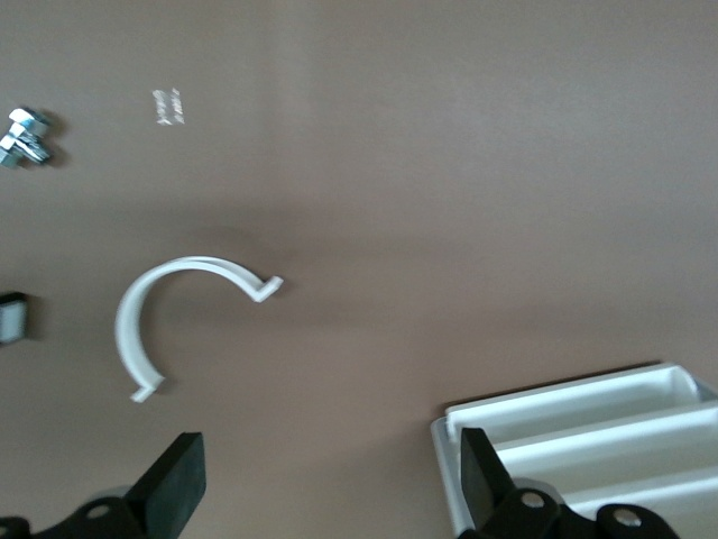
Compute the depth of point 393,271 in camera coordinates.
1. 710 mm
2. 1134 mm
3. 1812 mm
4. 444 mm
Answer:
4
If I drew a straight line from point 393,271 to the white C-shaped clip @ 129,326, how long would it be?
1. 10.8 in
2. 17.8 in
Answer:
1
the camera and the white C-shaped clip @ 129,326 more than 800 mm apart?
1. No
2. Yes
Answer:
1
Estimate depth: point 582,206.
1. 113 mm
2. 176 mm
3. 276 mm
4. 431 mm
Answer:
4
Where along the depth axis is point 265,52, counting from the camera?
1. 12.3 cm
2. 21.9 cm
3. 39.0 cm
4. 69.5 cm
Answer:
3
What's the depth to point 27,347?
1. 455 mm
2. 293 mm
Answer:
1
